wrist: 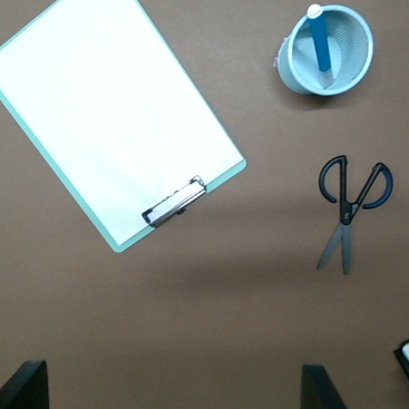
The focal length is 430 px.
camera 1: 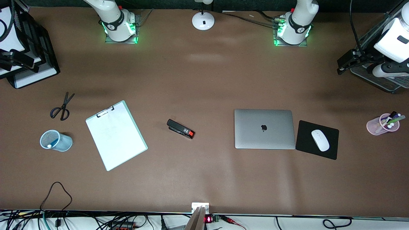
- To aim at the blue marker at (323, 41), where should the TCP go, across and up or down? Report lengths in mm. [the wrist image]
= 142 right, 216 up
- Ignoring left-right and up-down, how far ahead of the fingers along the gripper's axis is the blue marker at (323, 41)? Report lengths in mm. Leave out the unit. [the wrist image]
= 332
